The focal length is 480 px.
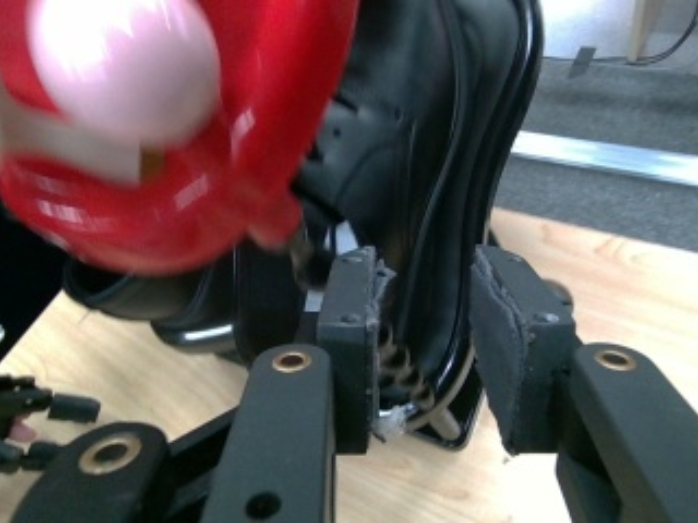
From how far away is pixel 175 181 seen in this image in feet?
0.369

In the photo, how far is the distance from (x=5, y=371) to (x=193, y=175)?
2.026 feet

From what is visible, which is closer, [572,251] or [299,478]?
[299,478]

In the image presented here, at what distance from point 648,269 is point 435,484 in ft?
0.806

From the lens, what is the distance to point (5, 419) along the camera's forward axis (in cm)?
43.2

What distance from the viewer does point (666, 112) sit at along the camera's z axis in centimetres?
124.1

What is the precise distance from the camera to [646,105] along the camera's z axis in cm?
127.4

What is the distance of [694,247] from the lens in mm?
1027

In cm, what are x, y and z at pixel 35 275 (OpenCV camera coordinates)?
(-46.1, 2.1, 73.6)

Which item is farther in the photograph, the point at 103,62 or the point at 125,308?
the point at 125,308

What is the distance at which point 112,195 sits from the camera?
4.53 inches

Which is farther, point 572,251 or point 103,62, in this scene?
point 572,251

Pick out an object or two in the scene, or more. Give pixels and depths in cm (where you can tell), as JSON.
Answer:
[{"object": "pink ball", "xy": [123, 55], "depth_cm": 8.6}, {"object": "red tray", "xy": [188, 140]}]

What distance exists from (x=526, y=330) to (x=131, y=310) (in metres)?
0.299

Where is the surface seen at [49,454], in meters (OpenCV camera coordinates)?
(-0.234, 0.152, 0.390)

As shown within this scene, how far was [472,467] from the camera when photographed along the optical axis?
0.345 metres

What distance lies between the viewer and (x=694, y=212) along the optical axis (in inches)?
42.03

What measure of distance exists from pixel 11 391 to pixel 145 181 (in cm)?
42.8
